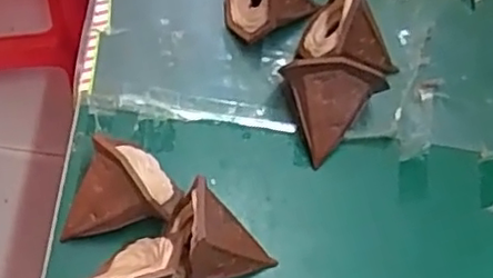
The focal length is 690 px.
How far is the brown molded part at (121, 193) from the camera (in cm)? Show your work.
Edges: (99, 133), (65, 241)
True size ≈ 6.7 cm
Apparent size = √((99 - 65)² + (241 - 133)²) = 113 px
Distance from the camera = focal length × true size / apparent size = 690 × 6.7 / 113 = 40.9 cm
